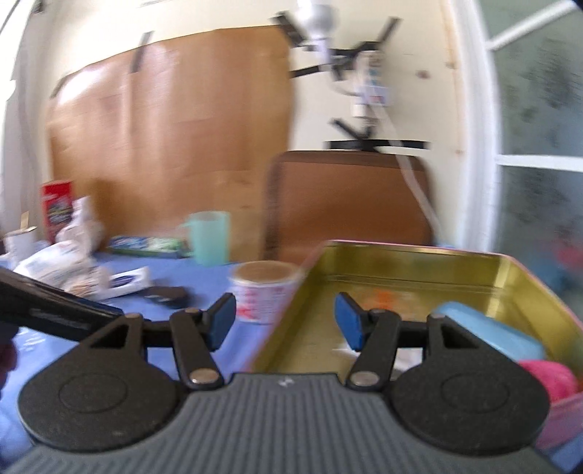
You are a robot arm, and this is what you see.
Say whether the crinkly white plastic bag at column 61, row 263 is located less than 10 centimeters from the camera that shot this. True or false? false
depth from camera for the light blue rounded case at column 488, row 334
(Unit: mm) 205 millimeters
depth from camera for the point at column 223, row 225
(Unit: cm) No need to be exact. 52 centimeters
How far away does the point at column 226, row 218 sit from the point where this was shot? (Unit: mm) 523 millimeters
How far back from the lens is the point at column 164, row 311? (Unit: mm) 324 millimeters
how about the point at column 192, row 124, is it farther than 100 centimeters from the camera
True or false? false
